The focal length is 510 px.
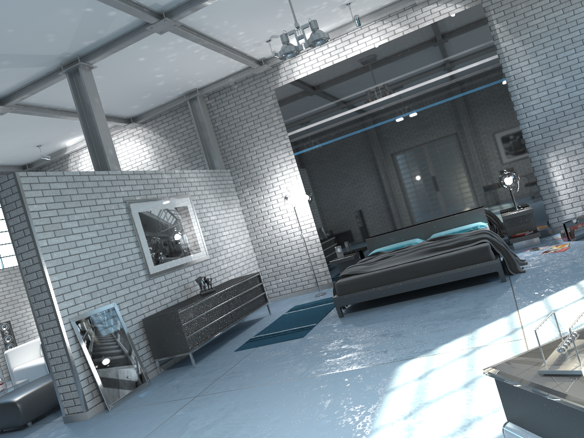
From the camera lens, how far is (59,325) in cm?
490

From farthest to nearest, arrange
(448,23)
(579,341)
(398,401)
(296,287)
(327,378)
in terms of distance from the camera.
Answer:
(296,287) > (448,23) > (327,378) > (398,401) > (579,341)

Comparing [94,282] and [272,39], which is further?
[272,39]

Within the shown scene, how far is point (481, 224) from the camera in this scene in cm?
703

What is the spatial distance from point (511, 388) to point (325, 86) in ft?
24.2

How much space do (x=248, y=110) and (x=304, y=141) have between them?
1.24 metres

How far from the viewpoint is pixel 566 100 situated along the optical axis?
7.16 m

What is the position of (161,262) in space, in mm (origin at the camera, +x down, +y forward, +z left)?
(559, 6567, 1692)

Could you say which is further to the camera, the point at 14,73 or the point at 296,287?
the point at 296,287

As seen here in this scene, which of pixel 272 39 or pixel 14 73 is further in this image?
pixel 272 39

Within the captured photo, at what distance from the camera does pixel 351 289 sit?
5.96 meters

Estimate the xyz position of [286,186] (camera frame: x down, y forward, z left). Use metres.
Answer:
(-0.56, 8.76, 0.09)

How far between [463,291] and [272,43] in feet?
15.5

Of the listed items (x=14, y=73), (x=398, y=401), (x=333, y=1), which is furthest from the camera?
(x=333, y=1)

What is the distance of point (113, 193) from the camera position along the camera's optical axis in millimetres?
6110

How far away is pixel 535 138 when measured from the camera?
289 inches

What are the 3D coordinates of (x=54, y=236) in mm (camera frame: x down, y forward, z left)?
(176, 5131, 2410)

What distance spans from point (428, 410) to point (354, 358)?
1424 mm

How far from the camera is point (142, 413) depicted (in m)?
4.55

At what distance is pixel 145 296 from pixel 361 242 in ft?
12.0

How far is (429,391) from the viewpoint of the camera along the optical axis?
3.14 m

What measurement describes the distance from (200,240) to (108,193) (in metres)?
1.83

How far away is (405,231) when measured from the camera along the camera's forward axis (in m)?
7.82
